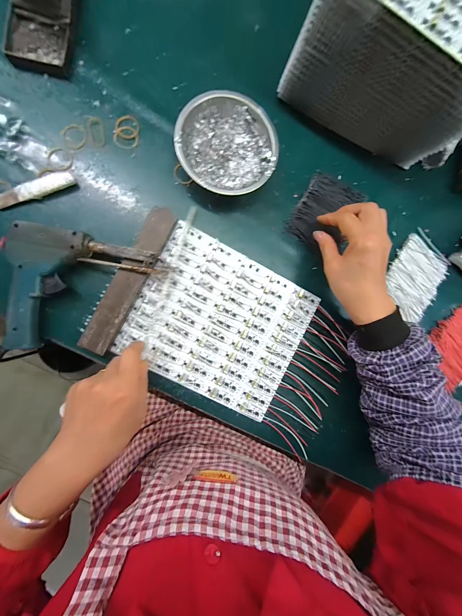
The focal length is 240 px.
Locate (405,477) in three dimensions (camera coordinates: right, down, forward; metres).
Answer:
(0.203, 0.197, 0.274)

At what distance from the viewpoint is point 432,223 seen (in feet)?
1.263

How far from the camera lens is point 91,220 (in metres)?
0.310

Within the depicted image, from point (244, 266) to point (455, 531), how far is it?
1.101 feet

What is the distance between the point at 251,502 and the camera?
0.220 m

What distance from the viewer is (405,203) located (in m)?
0.383

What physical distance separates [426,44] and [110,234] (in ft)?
1.298

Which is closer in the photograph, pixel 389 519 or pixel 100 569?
pixel 100 569

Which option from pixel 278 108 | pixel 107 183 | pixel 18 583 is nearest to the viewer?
pixel 18 583

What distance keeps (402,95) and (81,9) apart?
1.391ft

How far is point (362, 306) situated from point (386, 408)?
0.125m

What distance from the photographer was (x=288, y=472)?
0.419 metres

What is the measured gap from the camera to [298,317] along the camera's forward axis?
0.343 meters

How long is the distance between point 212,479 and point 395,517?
186mm

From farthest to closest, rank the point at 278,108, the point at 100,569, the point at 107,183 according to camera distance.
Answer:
1. the point at 278,108
2. the point at 107,183
3. the point at 100,569

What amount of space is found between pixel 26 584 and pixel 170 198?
0.432 m

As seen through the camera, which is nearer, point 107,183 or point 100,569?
point 100,569

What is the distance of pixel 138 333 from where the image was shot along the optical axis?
0.314 m

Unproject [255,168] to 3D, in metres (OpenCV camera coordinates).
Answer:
(0.034, -0.194, 0.327)

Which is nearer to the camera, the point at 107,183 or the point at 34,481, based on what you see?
the point at 34,481

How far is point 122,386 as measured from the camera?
0.751ft

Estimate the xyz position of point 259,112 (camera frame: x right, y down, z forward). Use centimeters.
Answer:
(3.7, -25.1, 30.3)

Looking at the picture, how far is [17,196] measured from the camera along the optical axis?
0.288m
